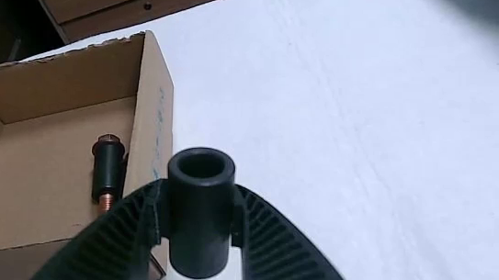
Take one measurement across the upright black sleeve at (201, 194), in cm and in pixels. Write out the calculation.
True size ≈ 4.2 cm
Endpoints: (185, 276), (211, 148)
Size in the image = √((211 - 185)² + (276 - 148)²) = 131 px
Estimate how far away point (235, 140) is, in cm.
25.2
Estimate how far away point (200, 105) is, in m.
0.280
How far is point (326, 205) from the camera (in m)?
0.210
